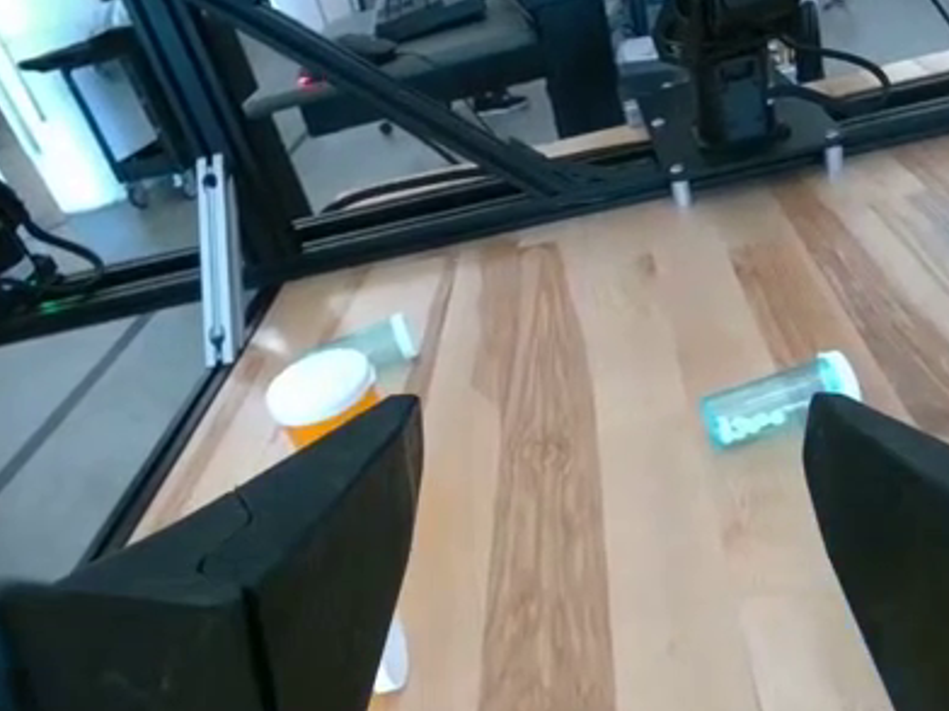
- end effector lateral offset to the white cap at pixel (x=323, y=385): Left 11 centimeters
- end effector to the white cap at pixel (x=323, y=385) axial: 20 centimeters
